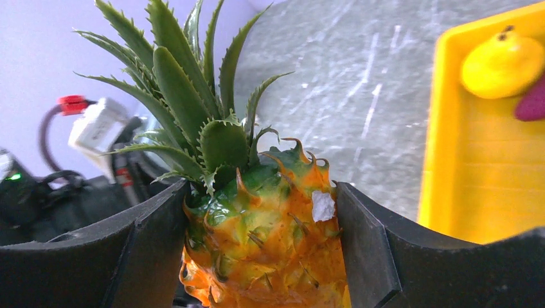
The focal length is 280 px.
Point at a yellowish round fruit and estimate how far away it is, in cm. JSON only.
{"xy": [501, 64], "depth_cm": 28.5}
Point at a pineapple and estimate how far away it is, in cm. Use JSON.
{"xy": [263, 224], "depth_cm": 11.3}
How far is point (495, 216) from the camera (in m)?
0.304
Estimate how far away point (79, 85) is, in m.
0.629
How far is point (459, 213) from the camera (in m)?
0.328
